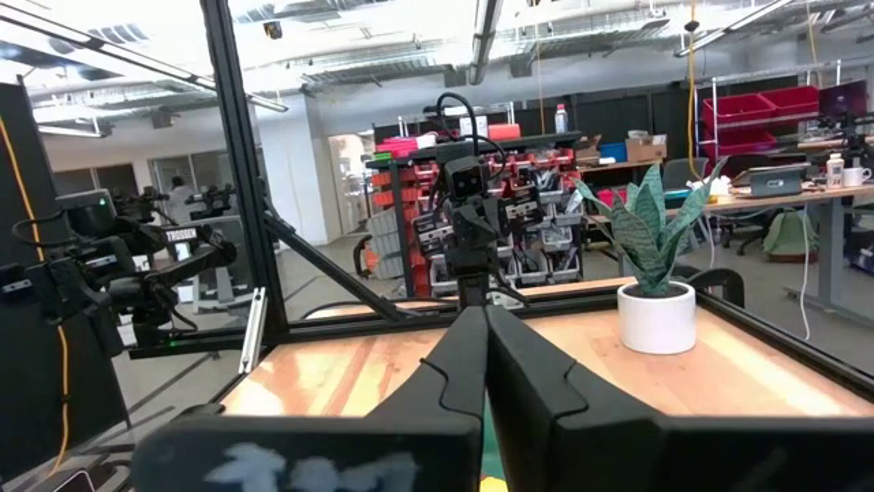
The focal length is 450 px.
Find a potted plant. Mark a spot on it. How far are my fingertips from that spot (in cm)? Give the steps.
Where the fingertips would meet: pixel (481, 323), depth ≈ 10.9 cm
Potted plant: pixel (647, 238), depth ≈ 55.2 cm
Forward = object depth - fingertip depth = 55.2 - 10.9 = 44.3 cm
Right of the fingertips ≈ 25.1 cm
Down from the fingertips ≈ -2.9 cm
Total distance = √(forward² + right² + down²) = √(44.3² + 25.1² + (-2.9)²) = 51.0 cm
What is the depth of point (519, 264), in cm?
234.2
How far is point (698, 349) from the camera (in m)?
0.570
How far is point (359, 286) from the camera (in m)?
0.769
